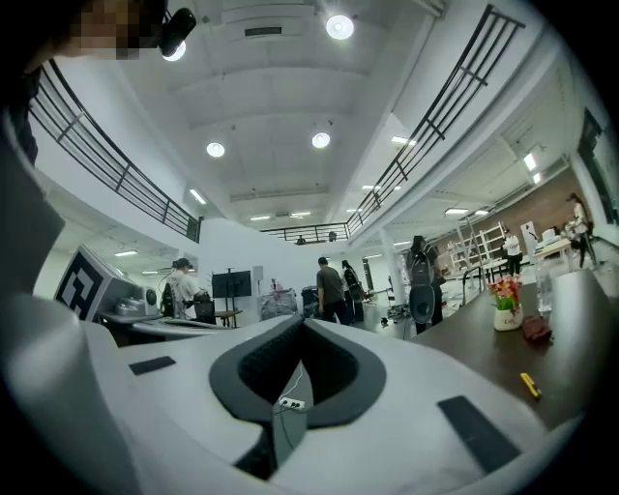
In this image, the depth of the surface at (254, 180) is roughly 17.3 feet.
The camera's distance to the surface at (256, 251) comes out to 12.6 feet.
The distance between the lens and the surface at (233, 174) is 15.6 feet.
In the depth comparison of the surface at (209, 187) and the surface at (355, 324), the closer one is the surface at (355, 324).
